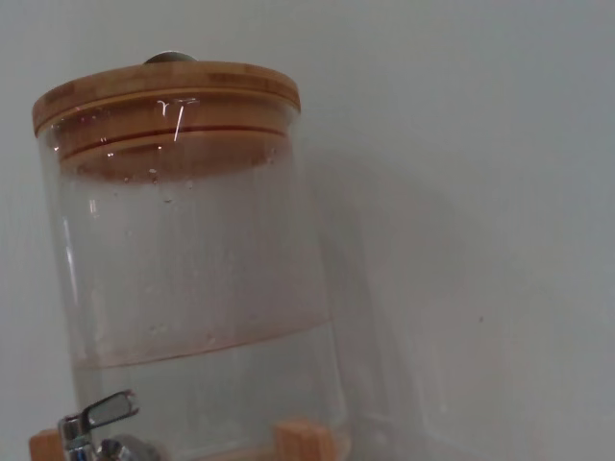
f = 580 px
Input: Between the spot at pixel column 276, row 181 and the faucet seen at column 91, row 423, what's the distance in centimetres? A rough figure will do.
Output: around 15cm
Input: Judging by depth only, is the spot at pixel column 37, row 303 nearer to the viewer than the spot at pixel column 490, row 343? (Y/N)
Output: N
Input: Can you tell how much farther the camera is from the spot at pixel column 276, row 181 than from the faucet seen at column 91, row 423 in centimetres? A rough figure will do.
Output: around 6cm
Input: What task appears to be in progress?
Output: No task is clearly under way, although the view of the spigot may suggest that liquid is to be dispensed.
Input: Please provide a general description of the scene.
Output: A clear cylindrical container with a wooden lid stands against a plain, pale background. It is partly filled with a clear liquid and has a shiny metal spigot near its lower front. Pieces of light brown, wood-like material are visible near its base.
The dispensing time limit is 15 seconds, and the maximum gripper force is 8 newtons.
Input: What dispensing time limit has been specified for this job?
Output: The specified dispensing time limit is 15 seconds.
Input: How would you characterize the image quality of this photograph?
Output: The image is somewhat soft and grainy, with fairly dim lighting.
